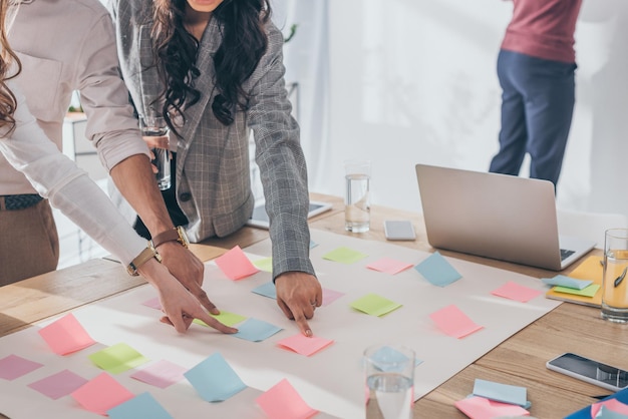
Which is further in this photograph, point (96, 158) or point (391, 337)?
point (96, 158)

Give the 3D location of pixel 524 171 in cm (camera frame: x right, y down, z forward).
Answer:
(106, -19, 394)

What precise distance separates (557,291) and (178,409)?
85 centimetres

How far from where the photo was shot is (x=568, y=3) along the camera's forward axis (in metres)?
3.27

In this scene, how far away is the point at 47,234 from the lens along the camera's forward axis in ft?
6.63

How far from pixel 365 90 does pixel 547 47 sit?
136cm

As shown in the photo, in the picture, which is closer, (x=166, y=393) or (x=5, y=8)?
(x=166, y=393)

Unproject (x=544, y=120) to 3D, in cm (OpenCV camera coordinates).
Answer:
(101, -39, 344)

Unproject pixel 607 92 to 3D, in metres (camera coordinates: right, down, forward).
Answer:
(1.35, -0.54, 3.60)

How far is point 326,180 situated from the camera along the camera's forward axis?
189 inches

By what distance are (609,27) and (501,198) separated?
2141 millimetres

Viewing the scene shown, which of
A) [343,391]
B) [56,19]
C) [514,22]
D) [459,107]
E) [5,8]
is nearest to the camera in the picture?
[343,391]

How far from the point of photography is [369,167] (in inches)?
81.0

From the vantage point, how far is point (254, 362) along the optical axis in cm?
133

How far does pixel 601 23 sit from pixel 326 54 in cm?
163

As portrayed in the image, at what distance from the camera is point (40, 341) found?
142 cm

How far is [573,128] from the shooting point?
3.73 meters

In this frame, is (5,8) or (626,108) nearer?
(5,8)

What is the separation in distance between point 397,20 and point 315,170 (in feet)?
3.45

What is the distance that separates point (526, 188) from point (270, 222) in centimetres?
57

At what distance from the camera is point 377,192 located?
15.0ft

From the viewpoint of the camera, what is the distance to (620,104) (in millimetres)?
3566

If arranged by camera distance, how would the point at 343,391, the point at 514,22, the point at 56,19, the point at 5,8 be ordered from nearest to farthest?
1. the point at 343,391
2. the point at 5,8
3. the point at 56,19
4. the point at 514,22
